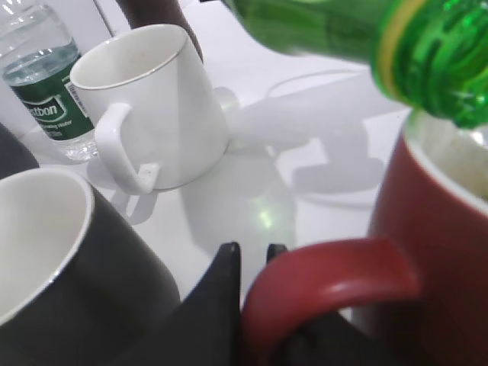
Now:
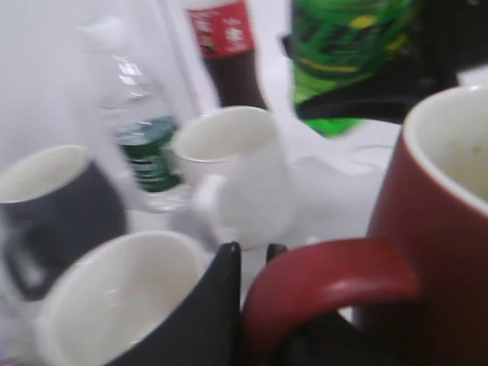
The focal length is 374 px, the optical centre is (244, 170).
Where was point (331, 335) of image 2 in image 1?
on the gripper
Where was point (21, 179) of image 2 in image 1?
out of view
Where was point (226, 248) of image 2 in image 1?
on the gripper
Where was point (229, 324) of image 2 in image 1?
on the gripper
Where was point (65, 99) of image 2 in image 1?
hidden
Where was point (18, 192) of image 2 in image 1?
out of view
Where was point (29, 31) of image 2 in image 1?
out of view
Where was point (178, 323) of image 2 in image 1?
on the gripper
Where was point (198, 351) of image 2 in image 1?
on the gripper
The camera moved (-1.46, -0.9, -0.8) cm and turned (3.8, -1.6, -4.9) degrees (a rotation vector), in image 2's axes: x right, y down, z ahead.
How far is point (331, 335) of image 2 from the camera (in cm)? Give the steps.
Match in image 1: it moves with the camera, so can't triangulate
Depth ~ 7.1 cm
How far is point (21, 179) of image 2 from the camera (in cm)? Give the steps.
Match in image 1: out of view, so can't triangulate
Depth ~ 27.1 cm
